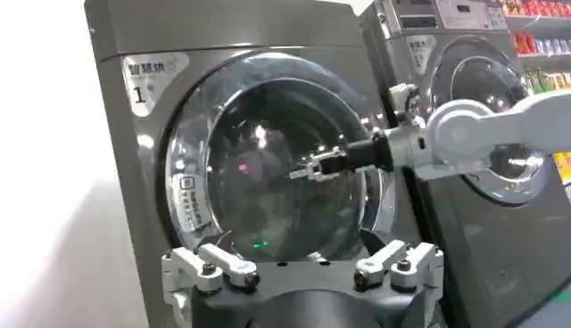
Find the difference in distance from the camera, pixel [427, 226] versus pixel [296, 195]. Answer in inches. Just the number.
5.6
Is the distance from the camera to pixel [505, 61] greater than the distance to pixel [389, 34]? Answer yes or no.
yes
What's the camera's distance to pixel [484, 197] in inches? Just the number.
34.5
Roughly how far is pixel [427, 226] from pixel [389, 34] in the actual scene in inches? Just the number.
22.9
